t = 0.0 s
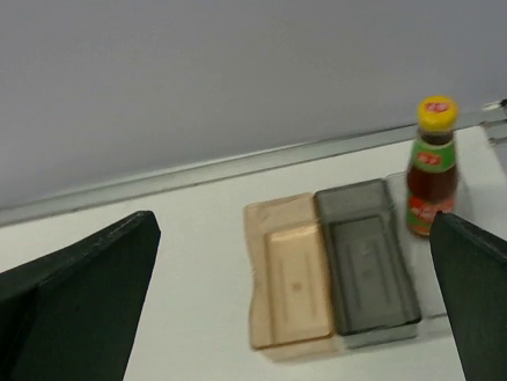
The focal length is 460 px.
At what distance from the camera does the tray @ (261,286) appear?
516 millimetres.

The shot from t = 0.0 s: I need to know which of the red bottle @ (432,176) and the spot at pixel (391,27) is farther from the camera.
The spot at pixel (391,27).

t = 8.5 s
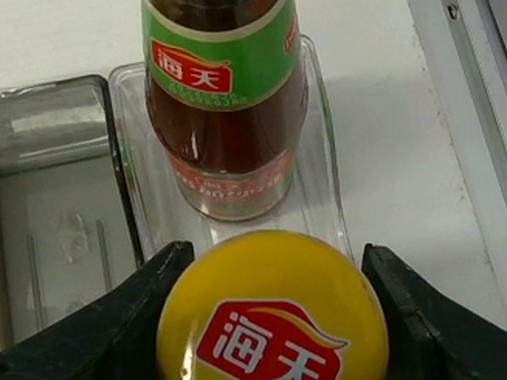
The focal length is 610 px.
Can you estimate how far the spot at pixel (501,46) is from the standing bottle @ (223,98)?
246 millimetres.

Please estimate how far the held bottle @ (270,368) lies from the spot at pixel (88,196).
216 millimetres.

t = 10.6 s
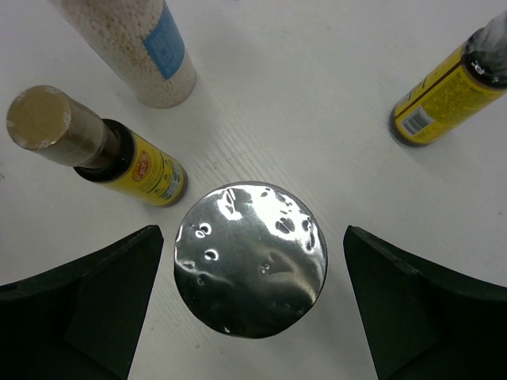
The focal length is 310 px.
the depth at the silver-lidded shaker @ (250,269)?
108 millimetres.

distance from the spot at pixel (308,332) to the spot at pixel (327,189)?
116 millimetres.

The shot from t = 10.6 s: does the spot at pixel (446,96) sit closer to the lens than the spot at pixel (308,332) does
Yes.

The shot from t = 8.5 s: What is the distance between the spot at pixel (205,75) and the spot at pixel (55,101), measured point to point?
117 millimetres.

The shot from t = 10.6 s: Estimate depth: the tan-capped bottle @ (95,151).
141 millimetres.

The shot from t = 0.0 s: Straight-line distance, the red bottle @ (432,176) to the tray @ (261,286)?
223 millimetres.

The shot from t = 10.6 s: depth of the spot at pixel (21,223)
270 millimetres.

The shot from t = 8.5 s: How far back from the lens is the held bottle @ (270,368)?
86 millimetres.

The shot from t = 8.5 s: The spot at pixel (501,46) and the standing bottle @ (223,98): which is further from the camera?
The spot at pixel (501,46).

